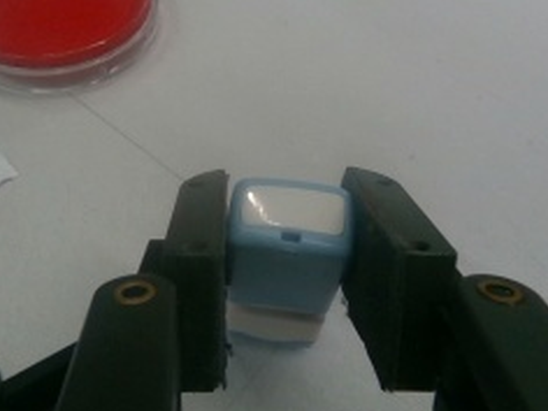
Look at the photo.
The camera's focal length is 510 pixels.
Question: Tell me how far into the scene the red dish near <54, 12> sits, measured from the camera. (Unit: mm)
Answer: about 190 mm

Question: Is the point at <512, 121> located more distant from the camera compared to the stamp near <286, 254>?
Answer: yep

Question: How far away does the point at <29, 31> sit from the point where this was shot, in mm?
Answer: about 184 mm

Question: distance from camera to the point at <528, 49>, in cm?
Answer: about 21.8 cm

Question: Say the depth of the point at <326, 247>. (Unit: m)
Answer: about 0.089 m

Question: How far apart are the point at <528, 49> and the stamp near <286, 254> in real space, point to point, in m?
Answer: about 0.182 m

